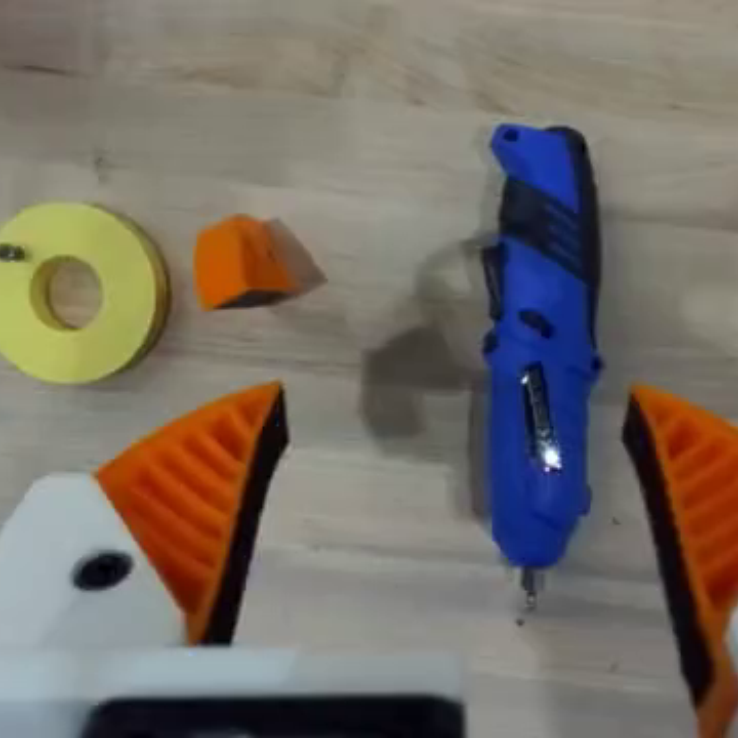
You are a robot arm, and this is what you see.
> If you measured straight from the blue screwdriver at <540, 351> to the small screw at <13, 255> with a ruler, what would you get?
about 0.258 m
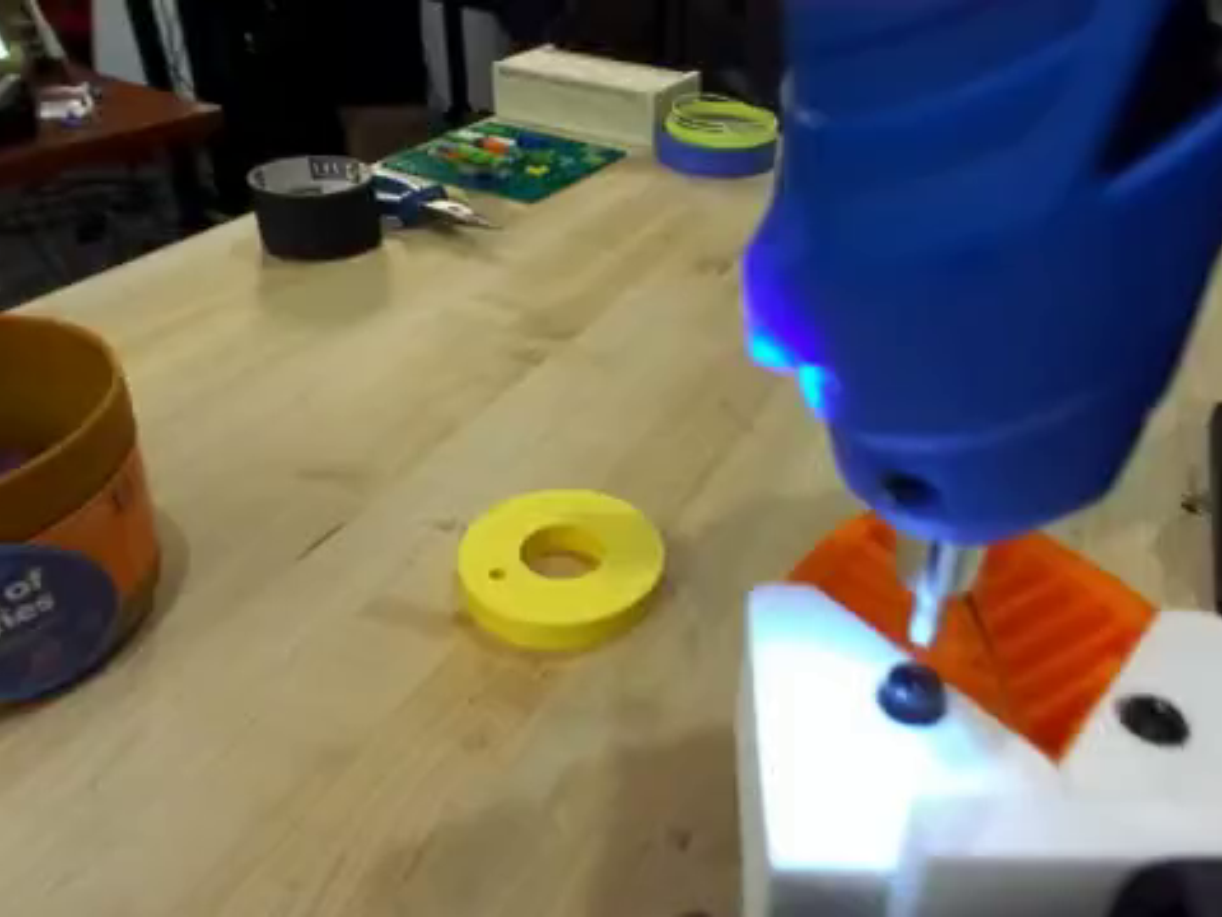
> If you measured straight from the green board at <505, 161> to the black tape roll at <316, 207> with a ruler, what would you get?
about 0.243 m
